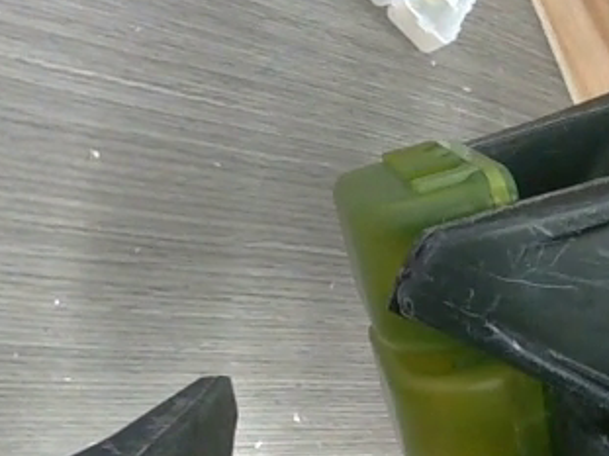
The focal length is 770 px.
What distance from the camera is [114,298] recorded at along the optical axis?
27.2 cm

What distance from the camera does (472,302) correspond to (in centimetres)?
10.4

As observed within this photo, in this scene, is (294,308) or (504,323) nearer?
(504,323)

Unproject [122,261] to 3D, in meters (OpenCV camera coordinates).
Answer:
(-0.063, 0.012, 0.276)

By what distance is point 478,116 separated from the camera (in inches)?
14.54

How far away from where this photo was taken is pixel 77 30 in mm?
283

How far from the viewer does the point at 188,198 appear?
0.292 meters

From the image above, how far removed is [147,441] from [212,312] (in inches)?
7.07

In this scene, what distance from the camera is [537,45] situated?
397 mm

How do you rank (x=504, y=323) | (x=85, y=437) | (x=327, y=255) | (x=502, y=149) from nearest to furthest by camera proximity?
(x=504, y=323) → (x=502, y=149) → (x=85, y=437) → (x=327, y=255)

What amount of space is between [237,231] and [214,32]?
7.7 centimetres

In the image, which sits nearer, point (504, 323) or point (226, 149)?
point (504, 323)

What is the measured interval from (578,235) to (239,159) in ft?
0.699

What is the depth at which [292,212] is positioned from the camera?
312mm

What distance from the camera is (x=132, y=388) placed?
27.0cm

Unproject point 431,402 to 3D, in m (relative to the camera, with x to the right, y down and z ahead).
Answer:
(0.020, 0.027, 0.116)

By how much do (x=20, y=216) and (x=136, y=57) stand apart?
7.1 centimetres
